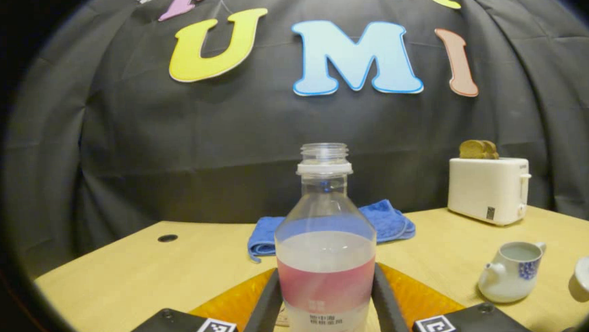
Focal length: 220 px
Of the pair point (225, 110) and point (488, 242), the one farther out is point (225, 110).
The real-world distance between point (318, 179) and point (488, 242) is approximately 16.1 inches.
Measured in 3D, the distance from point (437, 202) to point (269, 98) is 23.9 inches.
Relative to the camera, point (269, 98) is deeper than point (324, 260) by 17.8 inches.
